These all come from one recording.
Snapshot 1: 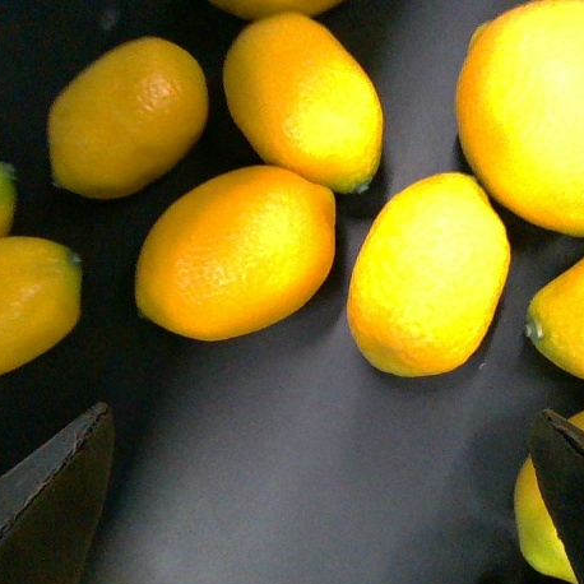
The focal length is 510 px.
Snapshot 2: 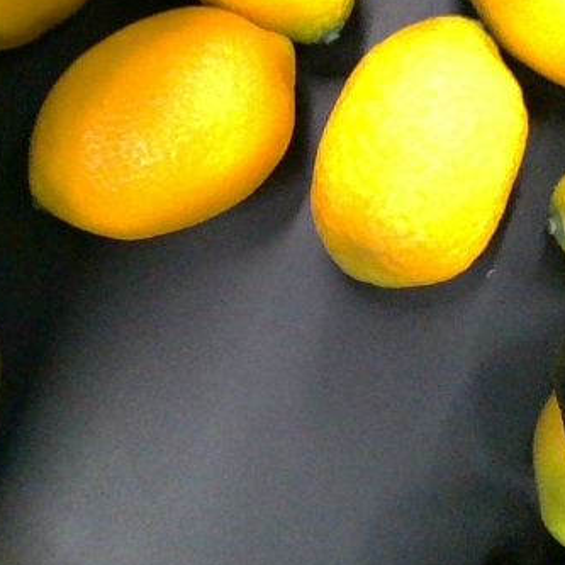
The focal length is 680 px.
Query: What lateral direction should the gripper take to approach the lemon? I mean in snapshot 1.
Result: right
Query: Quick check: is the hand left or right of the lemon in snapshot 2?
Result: left
